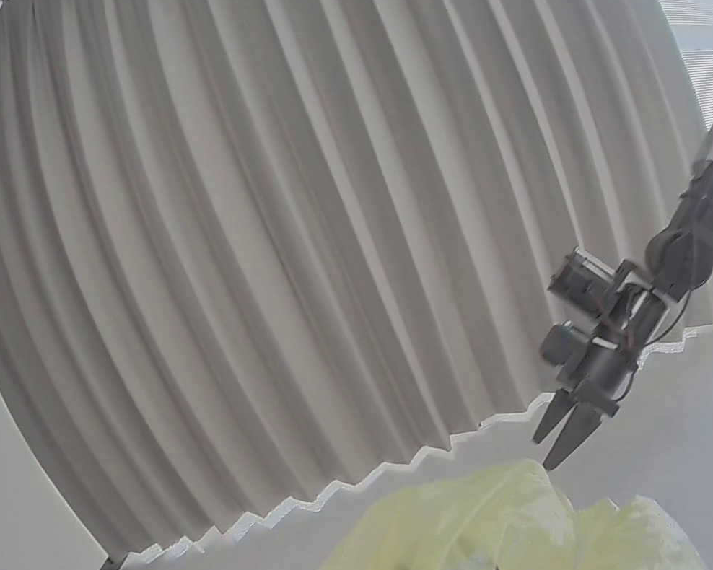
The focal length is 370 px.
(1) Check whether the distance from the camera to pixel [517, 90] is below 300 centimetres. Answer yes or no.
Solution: Yes
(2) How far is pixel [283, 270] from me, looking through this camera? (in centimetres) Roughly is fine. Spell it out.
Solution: One hundred forty-three centimetres
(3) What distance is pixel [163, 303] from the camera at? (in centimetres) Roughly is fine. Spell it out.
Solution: One hundred forty-three centimetres
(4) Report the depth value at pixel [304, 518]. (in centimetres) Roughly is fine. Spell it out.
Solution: One hundred thirty-eight centimetres
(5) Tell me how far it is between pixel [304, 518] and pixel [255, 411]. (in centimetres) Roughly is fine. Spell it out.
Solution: Fifty centimetres
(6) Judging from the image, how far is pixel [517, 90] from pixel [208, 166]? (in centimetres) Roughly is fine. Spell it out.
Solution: One hundred sixteen centimetres
